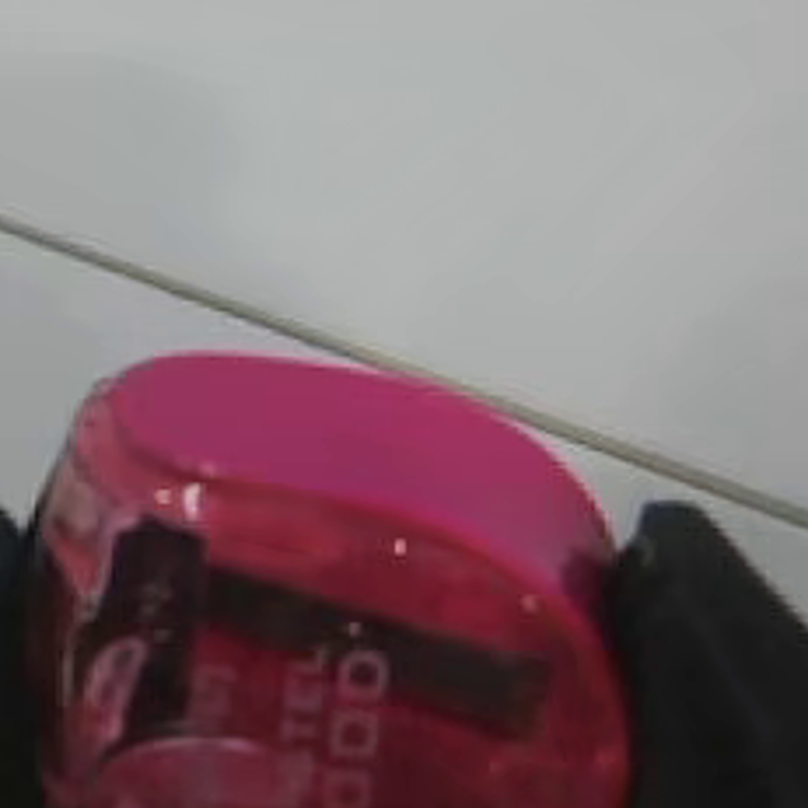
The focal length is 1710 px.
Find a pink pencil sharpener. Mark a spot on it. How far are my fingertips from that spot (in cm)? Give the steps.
Where the fingertips would meet: pixel (312, 552), depth ≈ 12.1 cm
Pink pencil sharpener: pixel (334, 711), depth ≈ 10.6 cm
Ahead = object depth - fingertip depth = 10.6 - 12.1 = -1.5 cm
Right of the fingertips ≈ 0.1 cm
Down from the fingertips ≈ 0.7 cm
Straight-line distance = √(ahead² + right² + down²) = √((-1.5)² + 0.1² + 0.7²) = 1.7 cm
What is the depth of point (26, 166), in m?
0.362
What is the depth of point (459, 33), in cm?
39.2
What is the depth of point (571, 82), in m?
0.386
